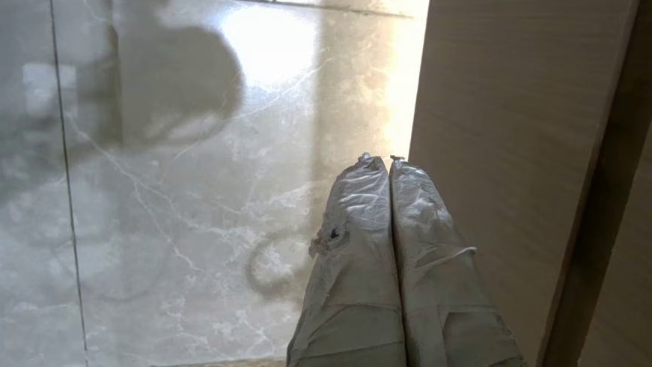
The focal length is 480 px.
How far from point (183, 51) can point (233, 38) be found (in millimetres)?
68

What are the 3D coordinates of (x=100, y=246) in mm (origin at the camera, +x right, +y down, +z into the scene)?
(-331, 93, 720)

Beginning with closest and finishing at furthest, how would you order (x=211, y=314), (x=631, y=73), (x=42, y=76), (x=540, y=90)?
1. (x=631, y=73)
2. (x=540, y=90)
3. (x=42, y=76)
4. (x=211, y=314)

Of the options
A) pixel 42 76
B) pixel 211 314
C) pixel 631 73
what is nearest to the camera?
pixel 631 73

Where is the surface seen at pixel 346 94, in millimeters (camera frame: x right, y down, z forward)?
(32, -132, 727)

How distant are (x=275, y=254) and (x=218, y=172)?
0.528ft

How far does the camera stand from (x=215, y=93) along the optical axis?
68.4cm

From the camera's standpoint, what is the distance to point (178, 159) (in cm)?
70.3

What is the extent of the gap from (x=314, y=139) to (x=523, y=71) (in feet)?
1.48

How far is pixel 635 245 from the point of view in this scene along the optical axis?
216 millimetres

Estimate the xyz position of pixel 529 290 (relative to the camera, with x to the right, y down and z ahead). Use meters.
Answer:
(0.129, 0.068, 0.297)

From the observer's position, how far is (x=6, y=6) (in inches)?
24.11

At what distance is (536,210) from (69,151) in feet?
2.03

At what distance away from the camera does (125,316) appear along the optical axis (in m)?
0.76

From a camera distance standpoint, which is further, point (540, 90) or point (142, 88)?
point (142, 88)

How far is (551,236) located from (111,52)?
1.949ft

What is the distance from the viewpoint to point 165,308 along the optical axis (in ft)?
2.52

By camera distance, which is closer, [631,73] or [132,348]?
[631,73]

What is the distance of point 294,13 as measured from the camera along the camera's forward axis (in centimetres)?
67.7

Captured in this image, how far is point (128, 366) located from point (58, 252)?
0.716 ft

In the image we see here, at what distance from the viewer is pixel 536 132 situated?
0.956 feet

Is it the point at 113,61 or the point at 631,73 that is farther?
the point at 113,61

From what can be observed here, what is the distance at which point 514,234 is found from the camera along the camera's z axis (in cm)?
31.2
